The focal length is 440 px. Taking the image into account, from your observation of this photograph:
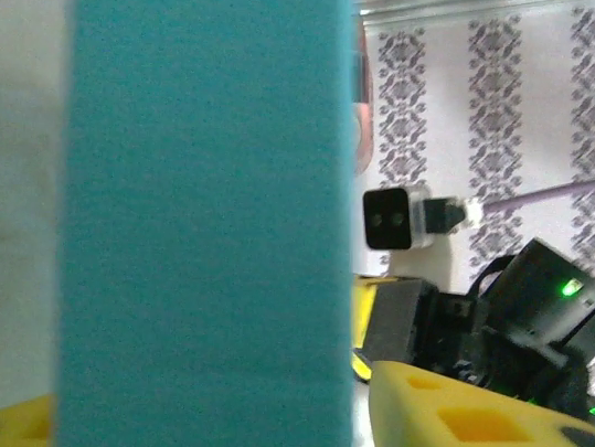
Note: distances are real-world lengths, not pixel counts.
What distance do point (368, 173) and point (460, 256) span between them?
18.9 centimetres

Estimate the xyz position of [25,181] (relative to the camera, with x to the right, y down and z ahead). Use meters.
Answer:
(-0.064, -0.010, 0.098)

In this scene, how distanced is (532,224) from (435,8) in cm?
35.3

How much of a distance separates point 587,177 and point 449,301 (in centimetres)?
50.2

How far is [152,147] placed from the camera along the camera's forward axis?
5.0cm

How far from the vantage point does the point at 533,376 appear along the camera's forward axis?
0.297 meters

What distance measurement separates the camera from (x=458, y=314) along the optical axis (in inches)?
9.63

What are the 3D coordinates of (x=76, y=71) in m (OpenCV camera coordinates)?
(-0.026, -0.018, 0.049)

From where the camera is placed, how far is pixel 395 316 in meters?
0.224

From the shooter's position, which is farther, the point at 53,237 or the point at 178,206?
the point at 53,237

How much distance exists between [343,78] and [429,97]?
0.683 meters

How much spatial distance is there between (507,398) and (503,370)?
0.250m

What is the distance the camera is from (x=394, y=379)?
8.0 centimetres

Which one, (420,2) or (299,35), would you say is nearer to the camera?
(299,35)

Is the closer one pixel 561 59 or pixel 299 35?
pixel 299 35

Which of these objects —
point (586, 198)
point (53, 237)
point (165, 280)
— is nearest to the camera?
point (165, 280)

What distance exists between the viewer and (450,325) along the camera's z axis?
0.806 feet

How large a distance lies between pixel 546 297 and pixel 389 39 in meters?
0.540

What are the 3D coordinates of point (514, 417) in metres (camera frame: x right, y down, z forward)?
(0.033, 0.030, 0.068)

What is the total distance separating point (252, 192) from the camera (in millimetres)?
51

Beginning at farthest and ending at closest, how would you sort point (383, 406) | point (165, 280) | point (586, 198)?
point (586, 198) > point (383, 406) > point (165, 280)

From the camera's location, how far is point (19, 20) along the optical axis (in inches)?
3.77

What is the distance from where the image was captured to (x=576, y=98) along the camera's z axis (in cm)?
63.0
